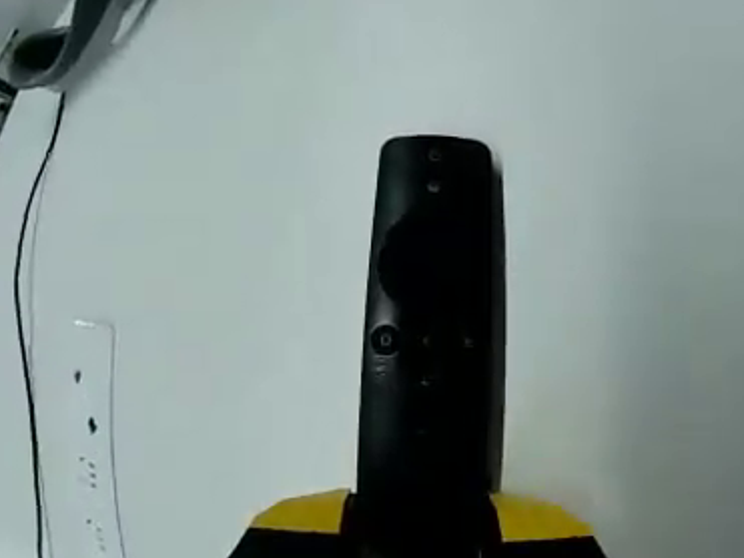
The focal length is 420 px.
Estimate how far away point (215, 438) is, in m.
0.160
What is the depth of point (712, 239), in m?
0.119
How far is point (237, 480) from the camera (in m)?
0.153
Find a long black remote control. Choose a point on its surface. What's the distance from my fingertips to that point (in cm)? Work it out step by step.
Where the fingertips would meet: at (411, 437), depth ~ 12.4 cm
Long black remote control: at (430, 360), depth ~ 11.7 cm
Ahead = object depth - fingertip depth = 11.7 - 12.4 = -0.7 cm
Right of the fingertips ~ 0.5 cm
Down from the fingertips ~ -2.7 cm
Distance = sqrt(ahead**2 + right**2 + down**2) = sqrt((-0.7)**2 + 0.5**2 + (-2.7)**2) = 2.8 cm
